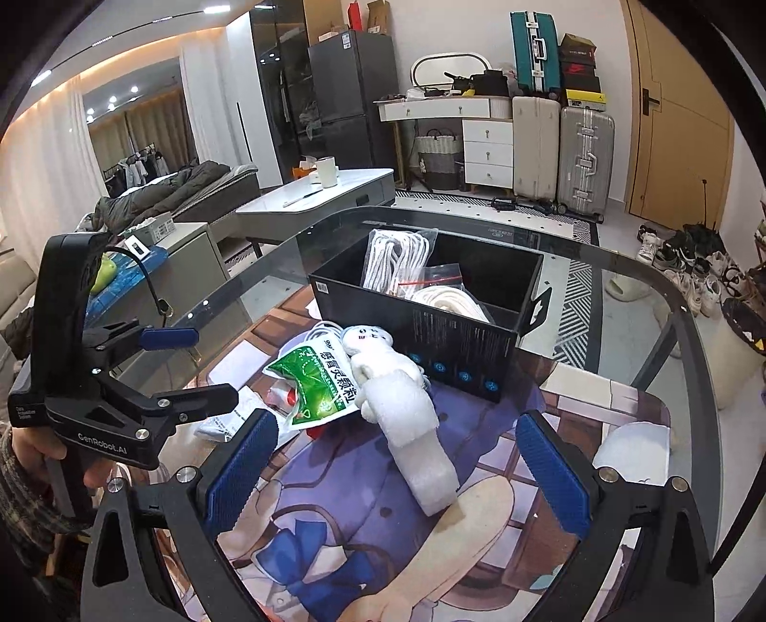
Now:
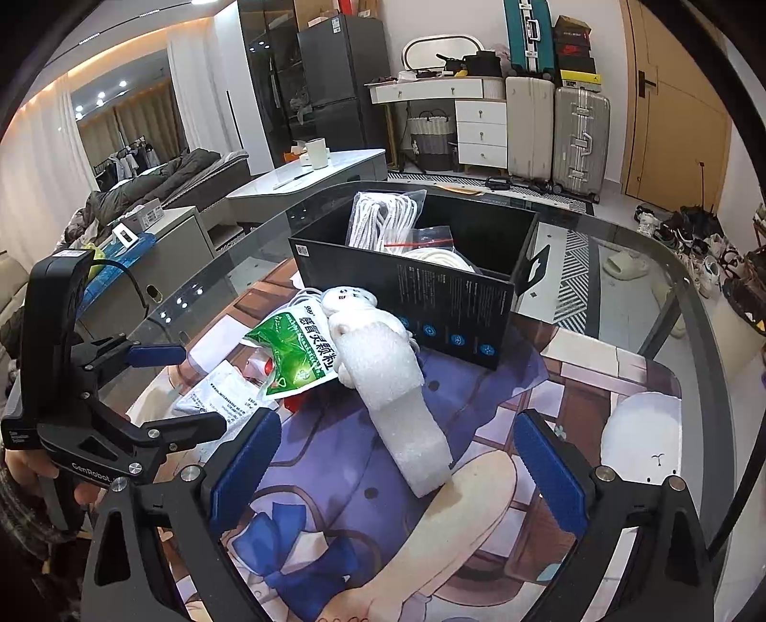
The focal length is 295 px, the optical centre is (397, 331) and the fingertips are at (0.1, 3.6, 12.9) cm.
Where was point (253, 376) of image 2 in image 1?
[274, 403]
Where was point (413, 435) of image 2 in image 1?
[429, 465]
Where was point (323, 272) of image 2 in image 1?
[342, 308]
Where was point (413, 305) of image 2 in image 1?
[426, 344]
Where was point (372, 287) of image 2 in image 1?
[388, 325]
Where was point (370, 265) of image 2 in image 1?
[386, 305]
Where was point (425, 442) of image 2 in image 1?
[438, 472]
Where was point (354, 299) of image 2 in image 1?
[373, 340]
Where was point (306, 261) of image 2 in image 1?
[325, 296]
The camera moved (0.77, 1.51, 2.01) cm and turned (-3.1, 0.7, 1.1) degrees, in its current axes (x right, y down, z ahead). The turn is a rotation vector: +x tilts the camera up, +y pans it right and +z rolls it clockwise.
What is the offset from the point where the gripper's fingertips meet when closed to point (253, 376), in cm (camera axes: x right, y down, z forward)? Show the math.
Same point in image 1: (274, 403)
Lens distortion: too large to triangulate
Depth: about 20.5 cm
Right of the camera: about -11.1 cm
Down from the camera: about 3.5 cm
From the fingertips = (right, down, depth) - fingertips = (-11.1, 3.5, 20.5) - (0.1, 3.6, 12.9) = (-11.2, -0.1, 7.6) cm
Between the fingers? no
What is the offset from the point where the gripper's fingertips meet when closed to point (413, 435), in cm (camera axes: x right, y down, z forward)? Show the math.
Same point in image 1: (429, 465)
Lens distortion: too large to triangulate
Depth: about 11.2 cm
Right of the camera: about 0.6 cm
Down from the camera: about 4.1 cm
From the fingertips = (right, down, depth) - fingertips = (0.6, 4.1, 11.2) - (0.1, 3.6, 12.9) = (0.5, 0.5, -1.7) cm
Between the fingers? yes
